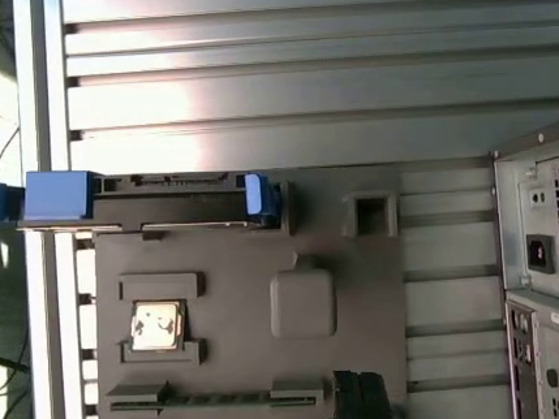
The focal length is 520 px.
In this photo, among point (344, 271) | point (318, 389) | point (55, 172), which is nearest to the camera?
point (55, 172)

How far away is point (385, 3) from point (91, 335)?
12.76 inches

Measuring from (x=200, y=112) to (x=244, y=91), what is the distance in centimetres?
3.6

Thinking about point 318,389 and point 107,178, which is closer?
point 107,178

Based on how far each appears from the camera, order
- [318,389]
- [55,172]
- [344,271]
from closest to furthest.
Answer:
[55,172] < [318,389] < [344,271]

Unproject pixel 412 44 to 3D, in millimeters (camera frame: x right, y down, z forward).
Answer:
(98, -122, 372)

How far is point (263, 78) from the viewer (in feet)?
1.242

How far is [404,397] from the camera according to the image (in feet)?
1.193

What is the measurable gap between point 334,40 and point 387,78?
48mm

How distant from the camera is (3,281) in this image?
1240 millimetres

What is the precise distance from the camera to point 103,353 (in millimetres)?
376

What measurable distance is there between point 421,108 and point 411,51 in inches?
1.71

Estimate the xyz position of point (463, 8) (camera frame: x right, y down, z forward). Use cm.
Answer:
(13.7, -15.0, 37.0)

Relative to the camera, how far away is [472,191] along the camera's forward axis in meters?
0.367

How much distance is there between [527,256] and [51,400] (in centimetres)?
35.3

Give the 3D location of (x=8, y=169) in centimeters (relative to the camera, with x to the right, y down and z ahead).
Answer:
(-62.8, -9.3, 123.9)

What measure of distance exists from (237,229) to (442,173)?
15.4cm

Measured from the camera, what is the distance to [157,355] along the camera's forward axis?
36.4 centimetres

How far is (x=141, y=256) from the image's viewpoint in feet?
1.232

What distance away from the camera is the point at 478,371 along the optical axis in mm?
364

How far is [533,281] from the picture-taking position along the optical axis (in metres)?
0.339
